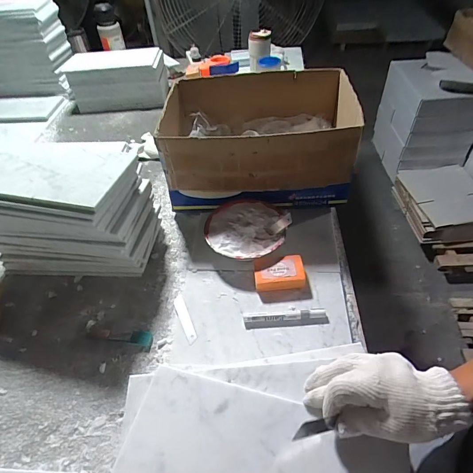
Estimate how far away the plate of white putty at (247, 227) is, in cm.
71.9
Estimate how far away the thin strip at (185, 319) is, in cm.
63.1
